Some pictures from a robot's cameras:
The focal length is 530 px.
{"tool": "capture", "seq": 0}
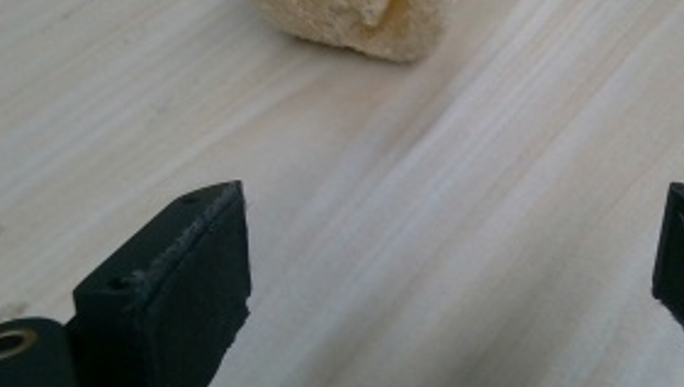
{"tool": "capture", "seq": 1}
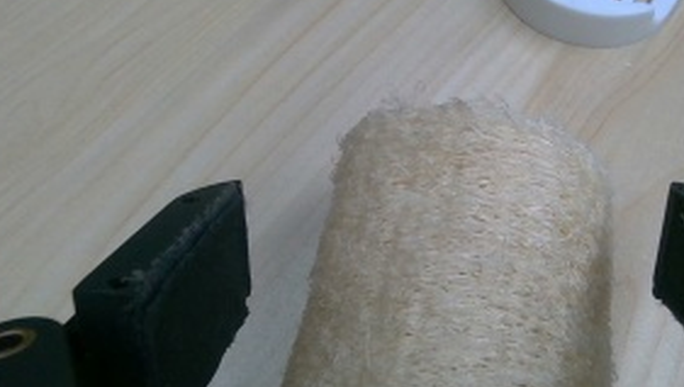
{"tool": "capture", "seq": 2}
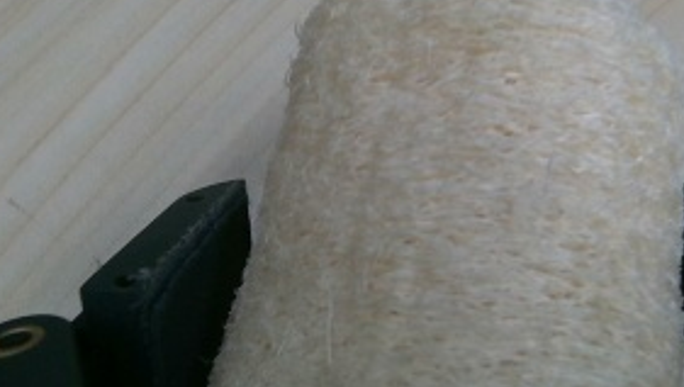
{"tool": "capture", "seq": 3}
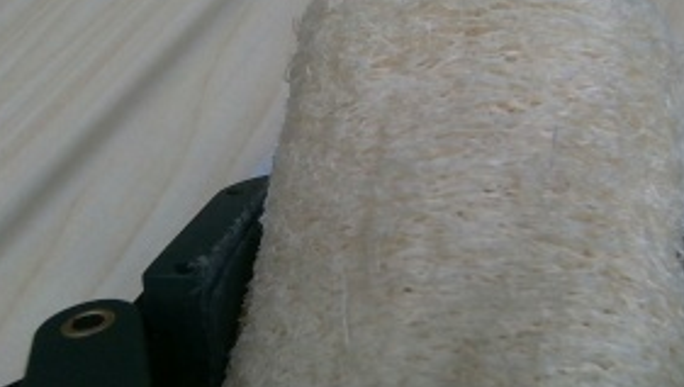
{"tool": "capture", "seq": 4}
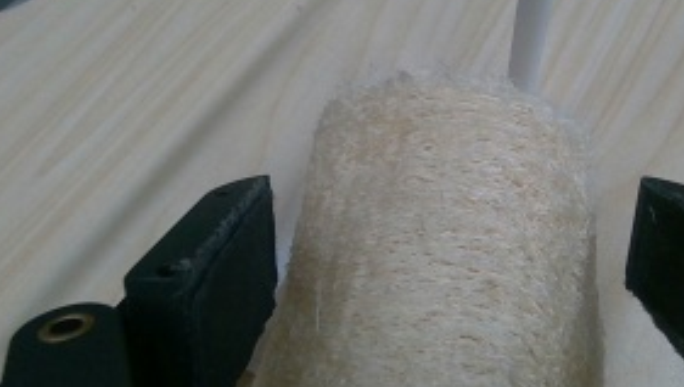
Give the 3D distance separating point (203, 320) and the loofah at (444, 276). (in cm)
About 3 centimetres
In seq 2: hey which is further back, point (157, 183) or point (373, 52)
Point (157, 183)
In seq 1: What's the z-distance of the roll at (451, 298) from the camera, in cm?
About 9 centimetres
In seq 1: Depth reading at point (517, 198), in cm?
About 9 centimetres
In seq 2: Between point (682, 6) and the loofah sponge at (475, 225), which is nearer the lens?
The loofah sponge at (475, 225)
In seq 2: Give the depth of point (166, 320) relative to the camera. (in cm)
About 7 centimetres
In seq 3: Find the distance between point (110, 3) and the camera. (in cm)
About 19 centimetres
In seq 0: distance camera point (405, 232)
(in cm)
About 14 centimetres
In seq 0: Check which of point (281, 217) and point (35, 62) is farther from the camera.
Point (35, 62)
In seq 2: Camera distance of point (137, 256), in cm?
About 7 centimetres
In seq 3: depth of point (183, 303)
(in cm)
About 7 centimetres
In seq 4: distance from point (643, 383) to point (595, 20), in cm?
About 12 centimetres
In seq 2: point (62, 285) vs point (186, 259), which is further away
Point (62, 285)
